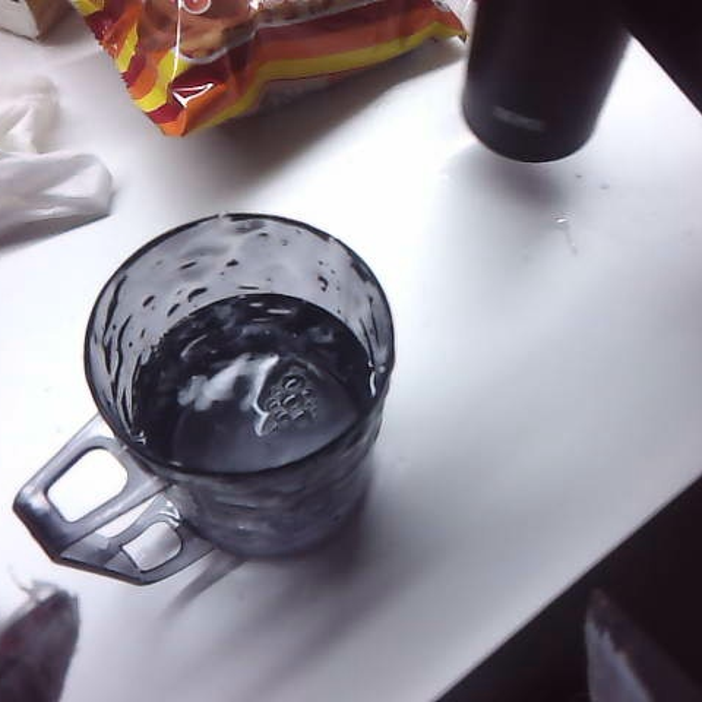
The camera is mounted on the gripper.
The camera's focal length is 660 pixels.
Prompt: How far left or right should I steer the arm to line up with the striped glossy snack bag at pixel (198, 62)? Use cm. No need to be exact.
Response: left: 7 centimetres

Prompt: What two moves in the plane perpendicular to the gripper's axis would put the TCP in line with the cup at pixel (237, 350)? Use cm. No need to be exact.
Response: left: 4 centimetres, then down: 3 centimetres

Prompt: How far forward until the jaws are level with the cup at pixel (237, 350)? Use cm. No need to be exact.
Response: 13 centimetres

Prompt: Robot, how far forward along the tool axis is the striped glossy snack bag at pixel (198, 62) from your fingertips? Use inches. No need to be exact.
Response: 9 inches

